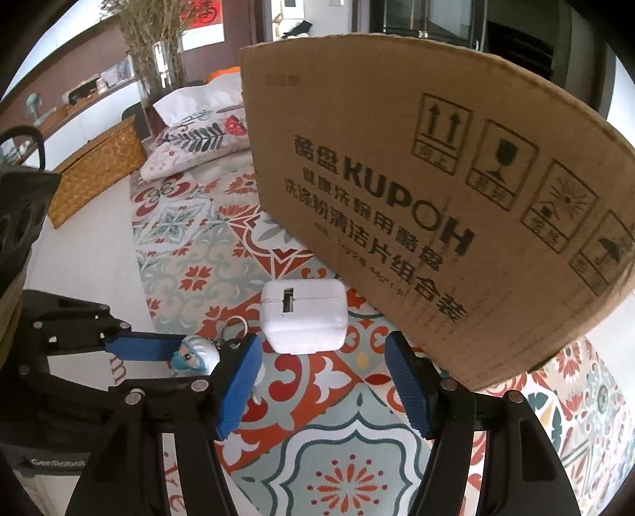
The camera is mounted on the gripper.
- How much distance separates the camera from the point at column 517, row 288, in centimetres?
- Depth: 6.6 cm.
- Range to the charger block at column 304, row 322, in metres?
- 0.113 m or so.
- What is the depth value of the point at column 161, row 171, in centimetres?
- About 25.9 cm.
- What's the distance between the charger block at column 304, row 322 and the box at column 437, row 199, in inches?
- Around 3.1 in, point to point.
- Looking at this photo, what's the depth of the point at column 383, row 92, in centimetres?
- Looks like 6.6 cm.
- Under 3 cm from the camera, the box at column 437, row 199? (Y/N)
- N
